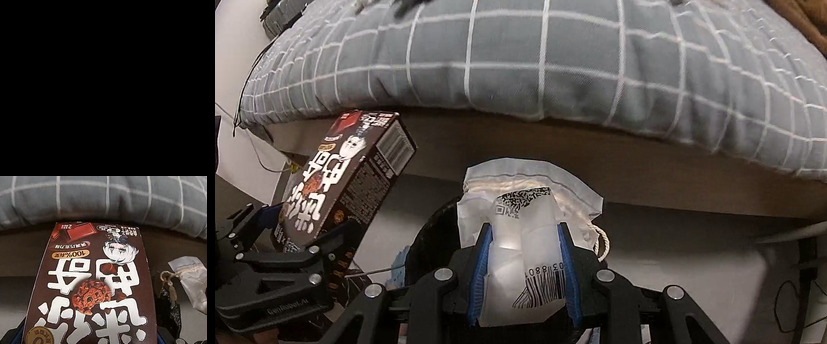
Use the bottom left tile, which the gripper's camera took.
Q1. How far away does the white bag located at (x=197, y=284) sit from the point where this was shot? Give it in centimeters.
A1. about 14.4cm

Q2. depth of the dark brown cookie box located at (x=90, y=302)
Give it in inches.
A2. about 3.5in

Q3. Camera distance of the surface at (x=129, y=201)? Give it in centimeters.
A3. about 13.6cm

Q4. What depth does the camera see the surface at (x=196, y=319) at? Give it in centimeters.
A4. about 58.0cm

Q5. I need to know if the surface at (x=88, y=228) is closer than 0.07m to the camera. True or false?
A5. false

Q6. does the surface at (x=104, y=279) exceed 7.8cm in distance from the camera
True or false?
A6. true

